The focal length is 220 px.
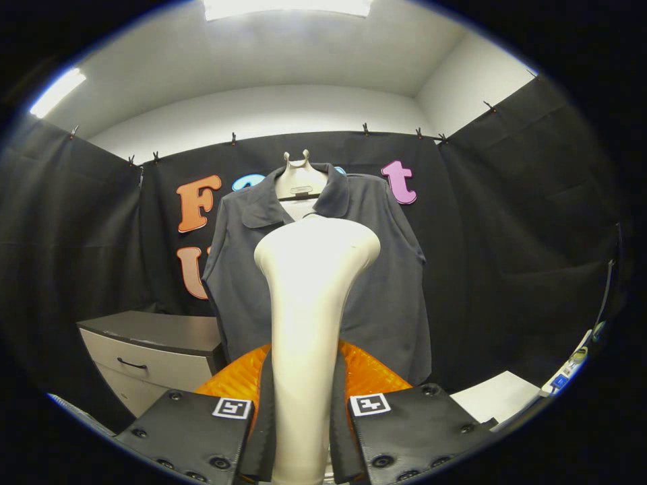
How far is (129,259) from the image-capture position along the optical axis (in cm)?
89.7

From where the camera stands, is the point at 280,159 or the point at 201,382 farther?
the point at 280,159

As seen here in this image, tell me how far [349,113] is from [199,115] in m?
1.527

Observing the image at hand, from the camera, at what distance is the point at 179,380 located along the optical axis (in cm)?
33.1

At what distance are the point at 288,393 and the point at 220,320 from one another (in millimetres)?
357

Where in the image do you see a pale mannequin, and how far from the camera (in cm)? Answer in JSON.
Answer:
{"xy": [300, 178], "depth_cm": 50.5}

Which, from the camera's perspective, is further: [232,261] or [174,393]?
[232,261]

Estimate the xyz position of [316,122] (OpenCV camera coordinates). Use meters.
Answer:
(-0.034, -1.256, 1.729)

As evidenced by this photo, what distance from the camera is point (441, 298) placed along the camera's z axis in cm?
103.8

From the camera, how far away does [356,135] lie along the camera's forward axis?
1265 mm

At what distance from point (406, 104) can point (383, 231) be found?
8.059ft

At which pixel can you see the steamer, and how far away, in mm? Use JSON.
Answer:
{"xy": [311, 303], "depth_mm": 115}

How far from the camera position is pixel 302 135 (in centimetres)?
124.4

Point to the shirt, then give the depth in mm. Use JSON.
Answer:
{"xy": [384, 269], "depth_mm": 432}

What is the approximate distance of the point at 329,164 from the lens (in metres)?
0.489

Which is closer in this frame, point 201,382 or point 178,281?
point 201,382

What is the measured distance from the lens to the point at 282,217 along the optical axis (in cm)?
44.1

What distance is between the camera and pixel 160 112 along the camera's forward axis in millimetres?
1625

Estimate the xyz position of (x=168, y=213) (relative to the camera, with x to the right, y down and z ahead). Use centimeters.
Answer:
(-93.1, -21.8, 109.4)

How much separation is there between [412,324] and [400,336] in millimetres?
35
